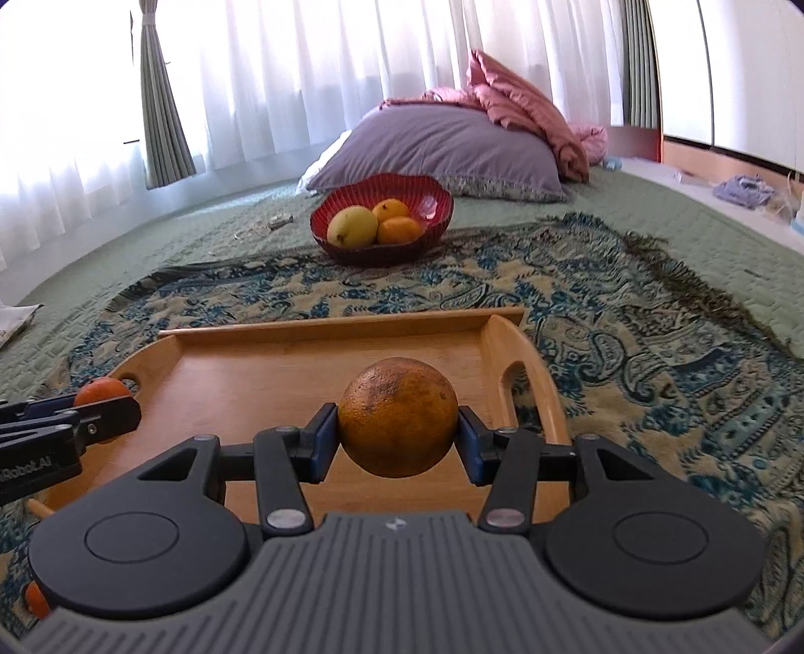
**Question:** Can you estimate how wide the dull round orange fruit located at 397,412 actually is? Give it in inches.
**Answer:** 1.6 inches.

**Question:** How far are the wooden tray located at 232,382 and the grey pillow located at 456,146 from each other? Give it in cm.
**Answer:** 76.3 centimeters.

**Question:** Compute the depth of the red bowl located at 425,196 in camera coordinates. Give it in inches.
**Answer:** 22.6 inches.

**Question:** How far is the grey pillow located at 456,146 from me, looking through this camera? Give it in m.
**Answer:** 0.828 meters.

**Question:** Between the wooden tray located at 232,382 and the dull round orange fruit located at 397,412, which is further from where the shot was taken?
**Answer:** The wooden tray.

